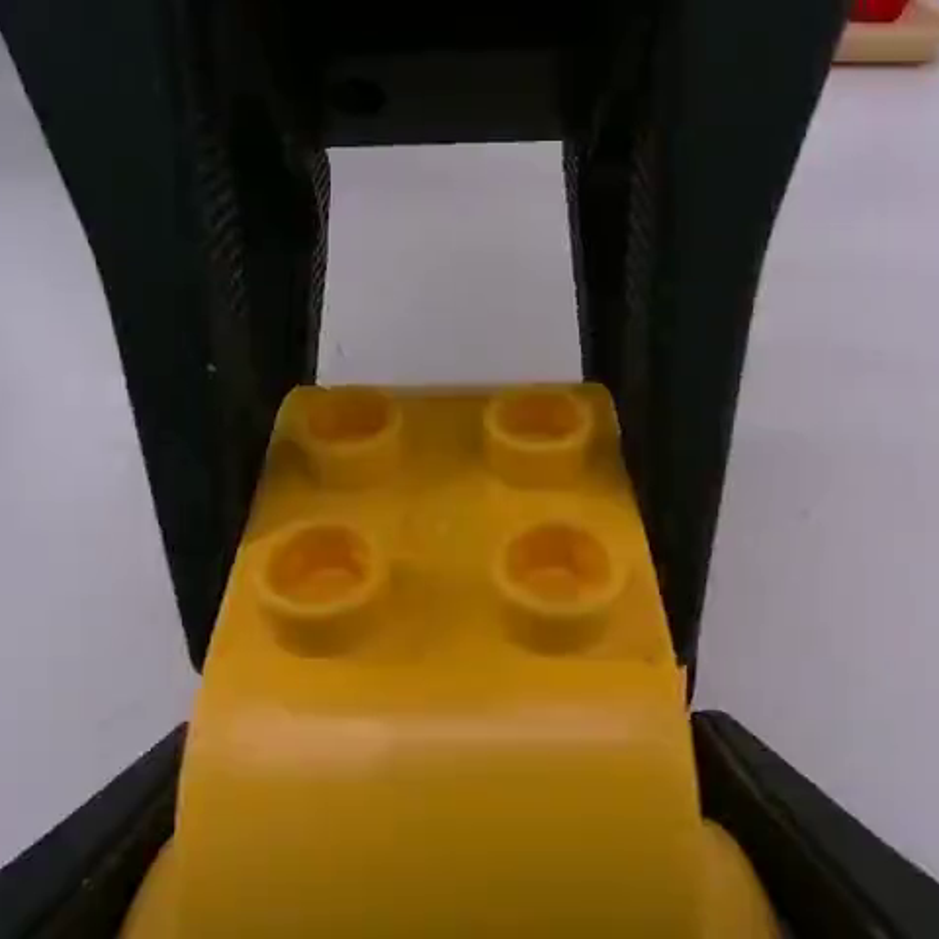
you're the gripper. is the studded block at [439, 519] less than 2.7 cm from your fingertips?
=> No
